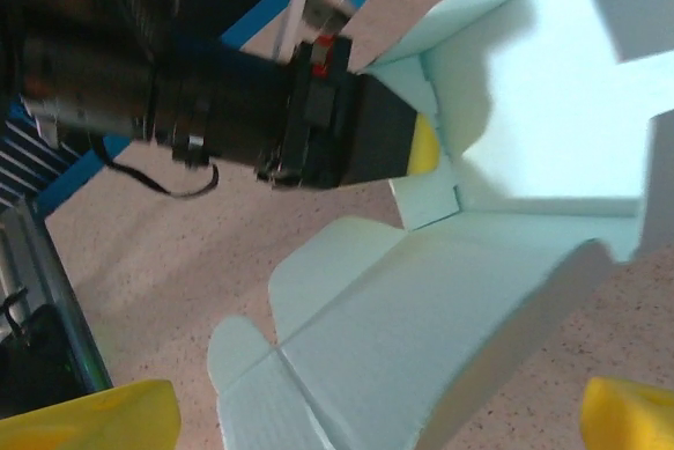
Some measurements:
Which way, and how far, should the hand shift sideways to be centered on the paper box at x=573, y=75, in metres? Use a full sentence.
The off-center distance of the paper box at x=573, y=75 from the gripper centerline is 0.079 metres to the right.

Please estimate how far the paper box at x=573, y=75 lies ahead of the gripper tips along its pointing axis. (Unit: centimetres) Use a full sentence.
Projected onto the approach axis, the distance from the fingertips to the paper box at x=573, y=75 comes to 12.2 centimetres.

